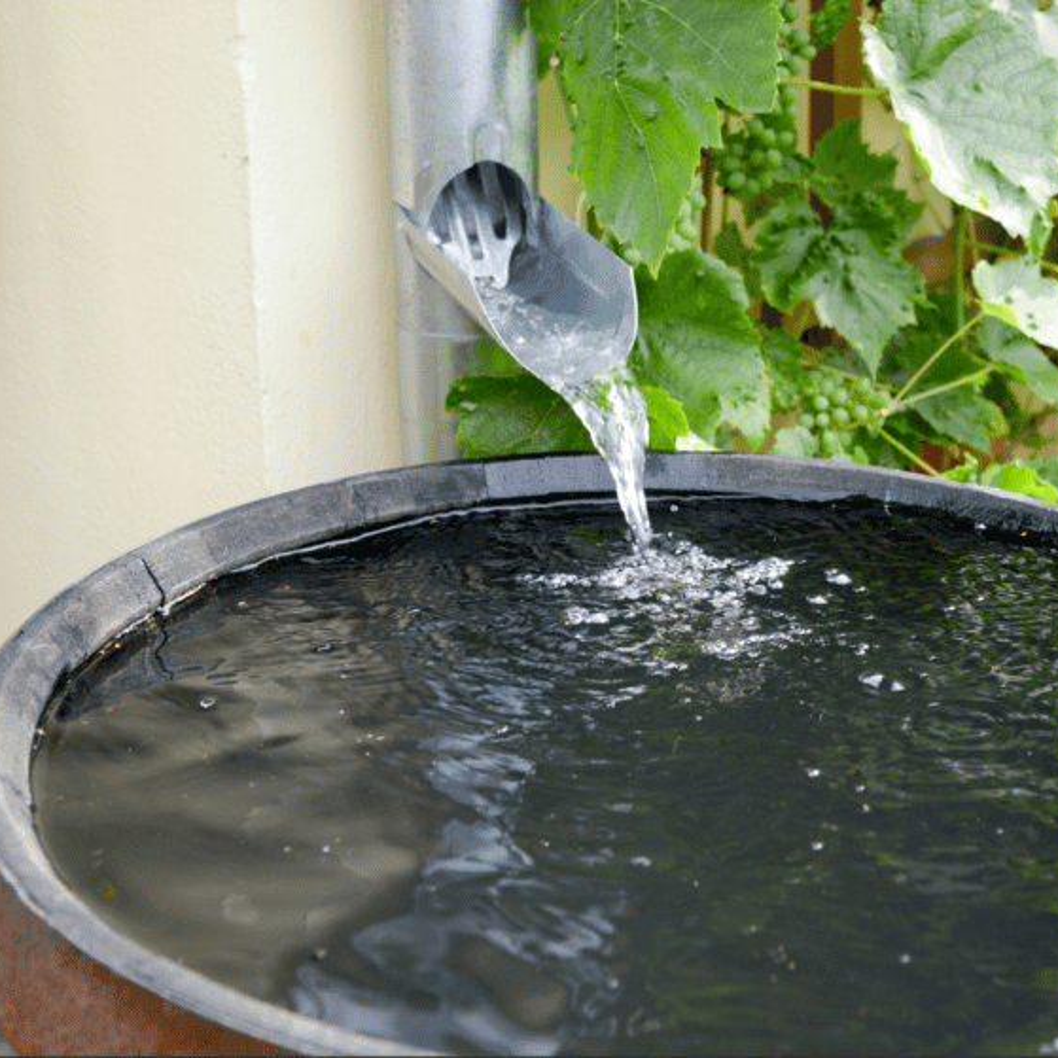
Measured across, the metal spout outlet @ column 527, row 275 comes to 76 millimeters.
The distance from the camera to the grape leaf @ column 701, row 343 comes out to 948 millimeters.
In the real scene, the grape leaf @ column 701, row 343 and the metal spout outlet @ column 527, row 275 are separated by 108 millimeters, point to point.
